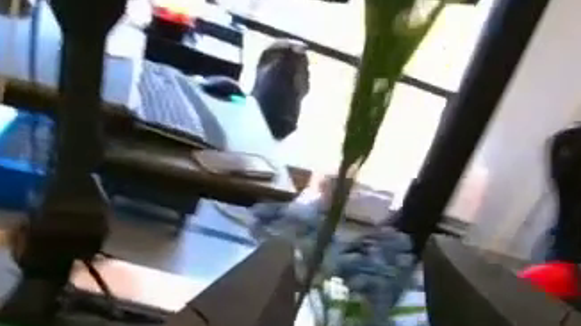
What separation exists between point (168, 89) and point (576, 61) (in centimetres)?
269.9

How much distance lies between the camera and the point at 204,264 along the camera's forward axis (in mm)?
2495

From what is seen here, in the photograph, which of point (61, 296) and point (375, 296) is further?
point (61, 296)

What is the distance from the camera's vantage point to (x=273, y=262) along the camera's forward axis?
0.302ft

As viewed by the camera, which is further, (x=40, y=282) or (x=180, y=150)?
(x=180, y=150)

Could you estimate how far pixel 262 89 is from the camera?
336.5 cm

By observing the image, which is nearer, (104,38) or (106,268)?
(104,38)

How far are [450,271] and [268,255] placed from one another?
0.031 meters

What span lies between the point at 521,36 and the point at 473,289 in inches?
20.72

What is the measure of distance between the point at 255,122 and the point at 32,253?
2.708ft

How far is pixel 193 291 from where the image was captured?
78.8 cm

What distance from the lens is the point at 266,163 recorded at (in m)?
1.159

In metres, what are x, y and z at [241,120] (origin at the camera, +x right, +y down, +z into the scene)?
(-0.114, -0.100, 1.359)

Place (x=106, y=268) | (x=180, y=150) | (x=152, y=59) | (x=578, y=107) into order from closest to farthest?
(x=106, y=268) → (x=180, y=150) → (x=152, y=59) → (x=578, y=107)

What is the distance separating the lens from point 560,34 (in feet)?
10.277

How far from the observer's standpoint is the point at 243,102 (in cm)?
151.5

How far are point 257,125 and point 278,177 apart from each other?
290 mm

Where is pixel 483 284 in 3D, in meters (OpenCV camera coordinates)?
(0.029, 0.018, 0.087)

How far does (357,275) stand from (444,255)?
0.370 meters

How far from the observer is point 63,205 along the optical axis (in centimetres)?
59.5

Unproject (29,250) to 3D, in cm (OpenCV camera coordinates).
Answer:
(-27.1, 9.1, 60.7)

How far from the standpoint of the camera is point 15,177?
2.309m

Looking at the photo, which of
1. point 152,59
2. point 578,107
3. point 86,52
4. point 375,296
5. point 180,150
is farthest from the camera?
point 578,107
